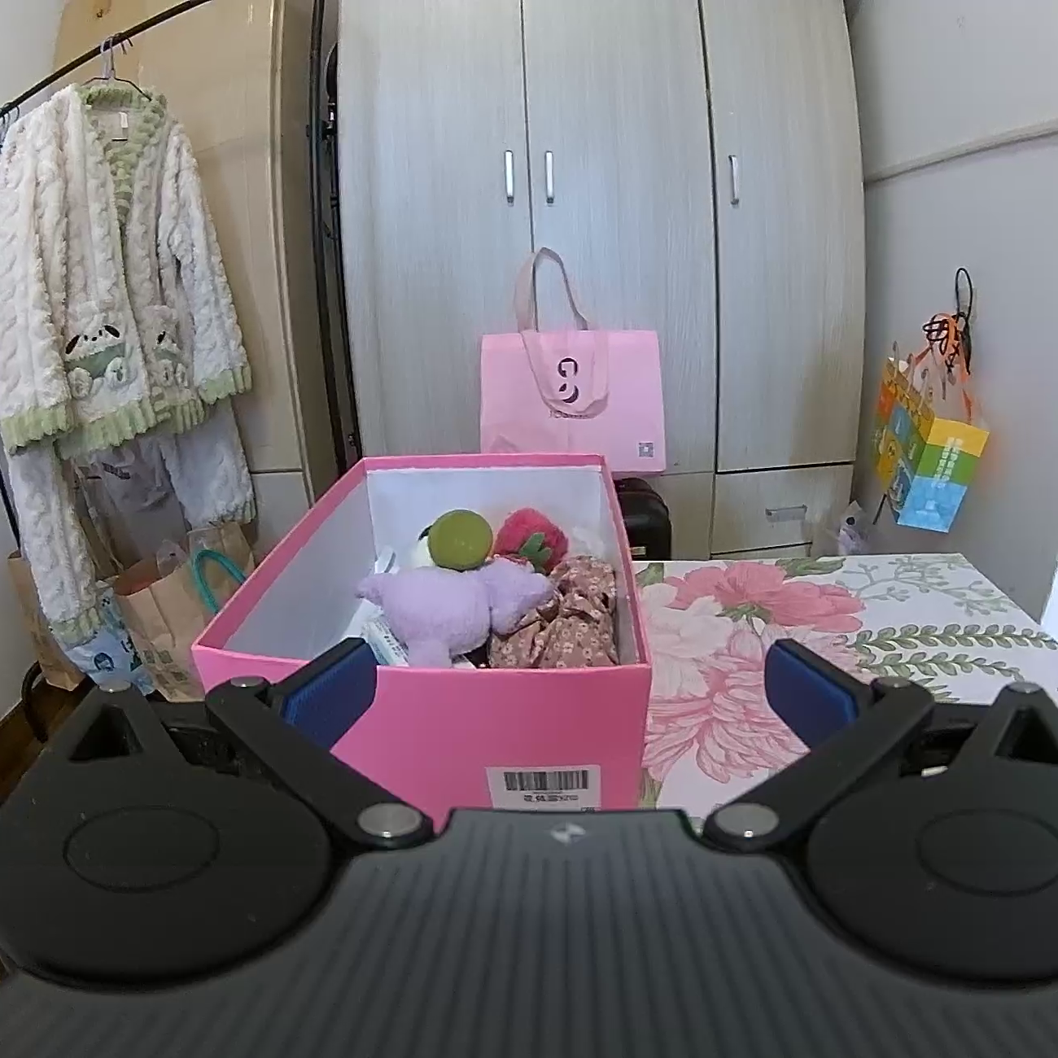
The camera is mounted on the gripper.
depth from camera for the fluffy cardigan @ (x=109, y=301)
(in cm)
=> 72
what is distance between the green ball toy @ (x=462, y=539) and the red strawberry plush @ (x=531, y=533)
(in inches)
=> 2
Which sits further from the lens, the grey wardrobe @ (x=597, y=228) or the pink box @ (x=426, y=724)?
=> grey wardrobe
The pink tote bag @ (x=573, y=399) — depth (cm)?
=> 101
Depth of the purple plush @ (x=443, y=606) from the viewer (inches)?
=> 13
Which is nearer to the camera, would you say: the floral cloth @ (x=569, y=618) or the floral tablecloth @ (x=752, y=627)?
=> floral cloth
